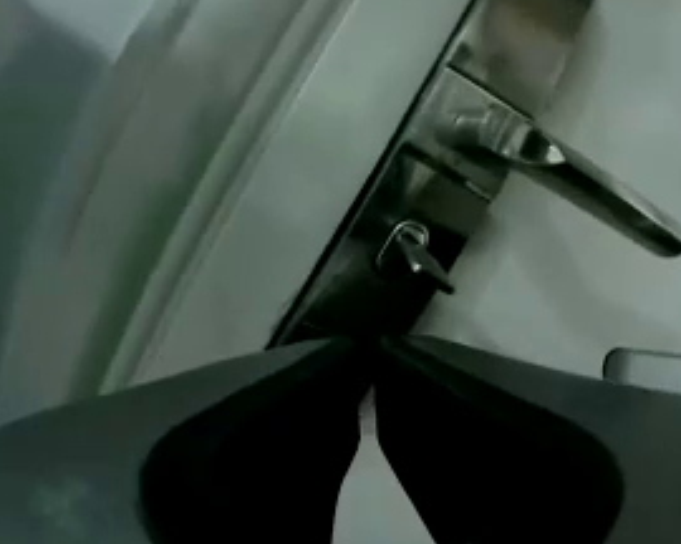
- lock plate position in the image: (485, 54)
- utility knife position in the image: not in the image
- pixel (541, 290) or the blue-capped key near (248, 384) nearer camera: blue-capped key not visible
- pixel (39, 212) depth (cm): 23.5
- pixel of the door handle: (604, 195)
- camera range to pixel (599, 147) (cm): 20.4
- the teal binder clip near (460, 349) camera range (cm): no teal binder clip visible
